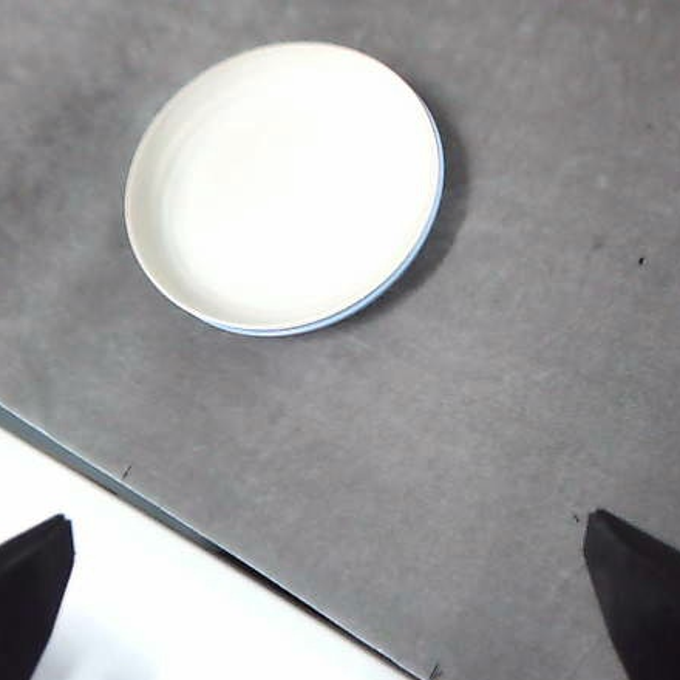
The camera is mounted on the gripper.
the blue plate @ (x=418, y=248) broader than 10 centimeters Yes.
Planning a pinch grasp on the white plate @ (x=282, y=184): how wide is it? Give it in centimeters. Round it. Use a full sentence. The width across the white plate @ (x=282, y=184) works out to 20 centimeters.
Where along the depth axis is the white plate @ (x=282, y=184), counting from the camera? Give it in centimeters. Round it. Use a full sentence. The camera is separated from the white plate @ (x=282, y=184) by 46 centimeters.
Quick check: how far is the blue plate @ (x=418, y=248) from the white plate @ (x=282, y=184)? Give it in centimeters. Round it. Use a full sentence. Measured point to point, the blue plate @ (x=418, y=248) and the white plate @ (x=282, y=184) are 12 centimeters apart.
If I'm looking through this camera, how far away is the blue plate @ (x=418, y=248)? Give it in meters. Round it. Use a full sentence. The camera is separated from the blue plate @ (x=418, y=248) by 0.40 meters.
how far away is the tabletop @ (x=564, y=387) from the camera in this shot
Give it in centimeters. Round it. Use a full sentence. The distance between the lens and the tabletop @ (x=564, y=387) is 38 centimeters.
